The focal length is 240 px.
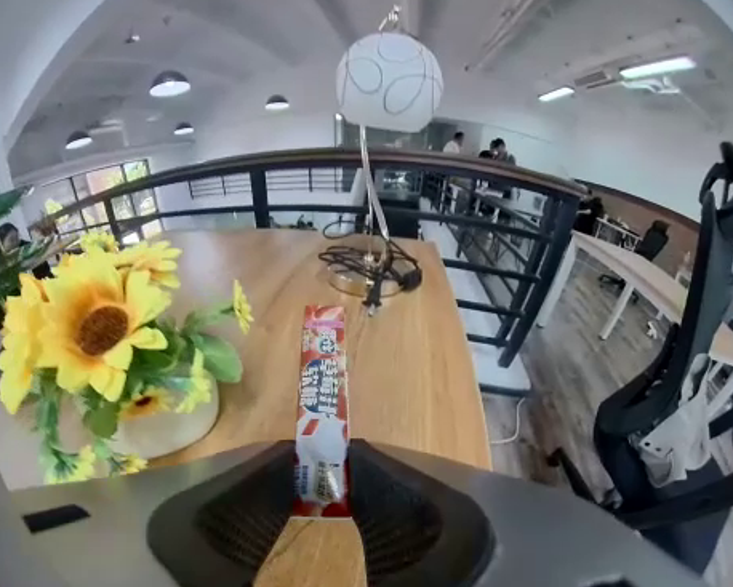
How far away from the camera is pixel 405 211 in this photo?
3.157ft

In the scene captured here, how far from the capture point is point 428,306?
1.275 ft

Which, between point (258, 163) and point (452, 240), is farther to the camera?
point (452, 240)

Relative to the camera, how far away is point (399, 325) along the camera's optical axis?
13.25 inches

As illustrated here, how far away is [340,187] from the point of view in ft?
18.16

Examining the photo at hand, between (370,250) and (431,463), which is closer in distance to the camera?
(431,463)

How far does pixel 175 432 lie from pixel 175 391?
0.08 m

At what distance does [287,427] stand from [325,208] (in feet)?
3.12

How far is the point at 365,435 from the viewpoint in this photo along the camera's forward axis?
0.19 metres

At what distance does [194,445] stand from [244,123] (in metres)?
6.42

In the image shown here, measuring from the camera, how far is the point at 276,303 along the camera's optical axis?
1.177ft

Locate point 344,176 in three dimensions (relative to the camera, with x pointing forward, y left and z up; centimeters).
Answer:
(551.1, 43.7, 274.7)

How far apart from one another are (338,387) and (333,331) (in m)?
0.03

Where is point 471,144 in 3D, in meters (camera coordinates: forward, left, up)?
(4.759, -2.267, 3.125)

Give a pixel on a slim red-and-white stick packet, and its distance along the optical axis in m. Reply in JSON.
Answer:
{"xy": [322, 379], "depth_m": 0.117}

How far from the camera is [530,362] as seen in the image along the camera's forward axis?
4.783 feet

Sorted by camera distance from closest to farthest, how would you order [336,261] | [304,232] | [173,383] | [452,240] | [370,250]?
[173,383] < [336,261] < [370,250] < [304,232] < [452,240]

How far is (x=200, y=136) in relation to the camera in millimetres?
4380
